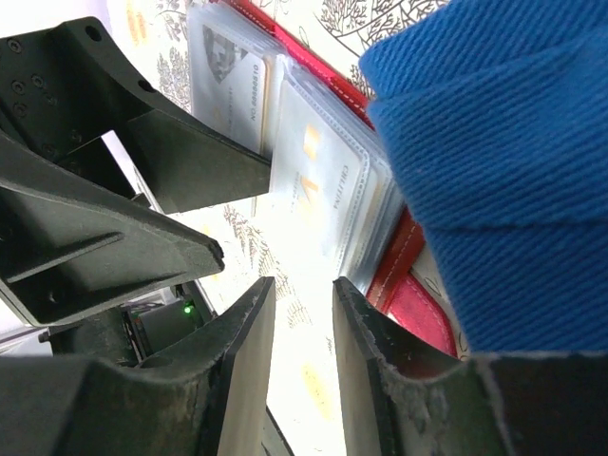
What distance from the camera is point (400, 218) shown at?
0.129 metres

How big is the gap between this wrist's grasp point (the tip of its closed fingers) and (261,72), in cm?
8.5

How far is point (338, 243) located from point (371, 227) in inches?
0.77

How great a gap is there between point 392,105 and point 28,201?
0.440 feet

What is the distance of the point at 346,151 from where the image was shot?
5.14 inches

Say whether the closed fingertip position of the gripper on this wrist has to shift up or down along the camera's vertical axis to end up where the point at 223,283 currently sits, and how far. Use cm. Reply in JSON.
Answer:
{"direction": "down", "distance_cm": 2.9}

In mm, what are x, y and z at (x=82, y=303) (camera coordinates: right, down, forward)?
(-86, 29, 158)

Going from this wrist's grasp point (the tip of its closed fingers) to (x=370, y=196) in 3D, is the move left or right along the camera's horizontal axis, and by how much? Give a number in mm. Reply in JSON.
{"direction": "right", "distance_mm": 21}

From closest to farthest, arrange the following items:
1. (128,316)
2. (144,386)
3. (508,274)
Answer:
(144,386)
(508,274)
(128,316)

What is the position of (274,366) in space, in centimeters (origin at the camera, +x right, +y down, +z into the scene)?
(-2.2, 10.1, 30.0)

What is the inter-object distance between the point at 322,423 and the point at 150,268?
159mm

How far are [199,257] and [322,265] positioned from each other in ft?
0.189

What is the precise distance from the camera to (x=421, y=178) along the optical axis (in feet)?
0.234

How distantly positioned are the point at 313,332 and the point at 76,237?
0.408 feet

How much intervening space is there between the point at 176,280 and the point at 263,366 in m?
0.055

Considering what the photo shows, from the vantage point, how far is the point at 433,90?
0.065 m

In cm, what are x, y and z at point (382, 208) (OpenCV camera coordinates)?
(2.4, -0.6, 12.9)

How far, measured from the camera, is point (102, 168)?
206 millimetres

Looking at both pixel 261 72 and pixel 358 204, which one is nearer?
pixel 358 204

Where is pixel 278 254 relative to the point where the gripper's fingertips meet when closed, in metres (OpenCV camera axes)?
(-0.014, -0.006, 0.079)

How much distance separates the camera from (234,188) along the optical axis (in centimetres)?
19.7

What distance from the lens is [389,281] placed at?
14.1 cm

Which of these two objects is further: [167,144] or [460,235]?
[167,144]

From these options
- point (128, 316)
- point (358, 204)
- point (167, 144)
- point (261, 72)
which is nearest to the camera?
point (358, 204)

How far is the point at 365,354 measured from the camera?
0.077 metres

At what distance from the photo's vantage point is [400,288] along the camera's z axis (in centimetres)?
13.9

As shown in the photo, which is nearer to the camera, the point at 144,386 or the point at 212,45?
the point at 144,386
